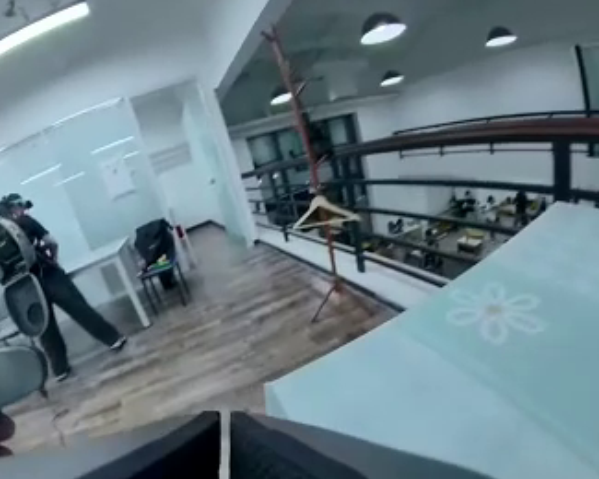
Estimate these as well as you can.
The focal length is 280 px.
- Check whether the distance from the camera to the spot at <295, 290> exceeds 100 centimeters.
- yes
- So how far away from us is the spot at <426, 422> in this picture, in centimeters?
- 26.9 centimeters.
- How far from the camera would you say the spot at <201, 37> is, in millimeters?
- 3043 millimeters from the camera.
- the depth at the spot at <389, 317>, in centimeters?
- It's about 168.1 centimeters away.
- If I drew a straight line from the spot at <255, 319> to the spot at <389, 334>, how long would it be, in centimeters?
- approx 164.7 centimeters
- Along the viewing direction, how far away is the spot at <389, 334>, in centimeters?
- The camera is 42.3 centimeters from the spot at <389, 334>.
